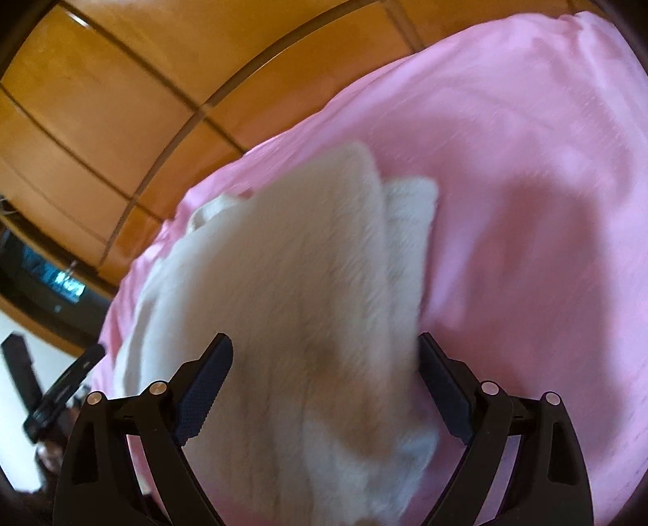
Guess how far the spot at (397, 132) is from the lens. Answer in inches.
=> Around 7.9 inches.
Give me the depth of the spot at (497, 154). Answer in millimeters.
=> 131 millimeters from the camera.
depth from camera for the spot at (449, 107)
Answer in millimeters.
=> The depth is 177 millimeters.
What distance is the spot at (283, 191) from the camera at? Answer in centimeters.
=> Approximately 19.6 centimeters.
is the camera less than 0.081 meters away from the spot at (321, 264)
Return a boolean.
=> False
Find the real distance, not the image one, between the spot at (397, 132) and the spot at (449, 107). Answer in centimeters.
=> roughly 5.8 centimeters
